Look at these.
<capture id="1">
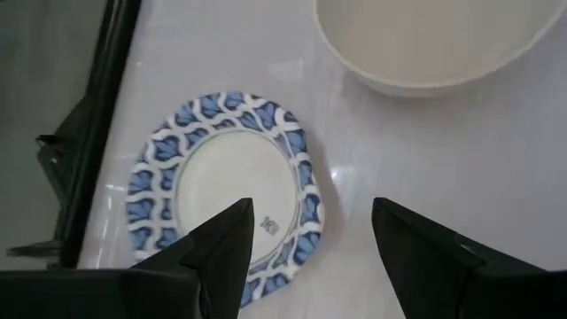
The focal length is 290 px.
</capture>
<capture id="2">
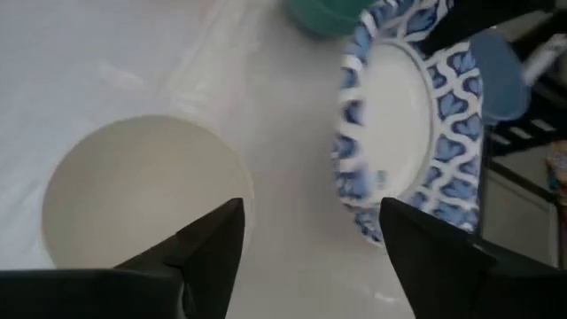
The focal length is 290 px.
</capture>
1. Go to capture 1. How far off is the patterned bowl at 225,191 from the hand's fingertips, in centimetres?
approx 20.2 cm
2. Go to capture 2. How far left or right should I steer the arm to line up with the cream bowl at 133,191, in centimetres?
16.3 cm to the left or so.
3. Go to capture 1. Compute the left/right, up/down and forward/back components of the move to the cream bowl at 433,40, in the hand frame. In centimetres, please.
12.2 cm to the right, 7.1 cm up and 18.2 cm forward to reach the cream bowl at 433,40.
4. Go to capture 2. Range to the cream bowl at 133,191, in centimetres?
The cream bowl at 133,191 sits about 28.3 cm away.
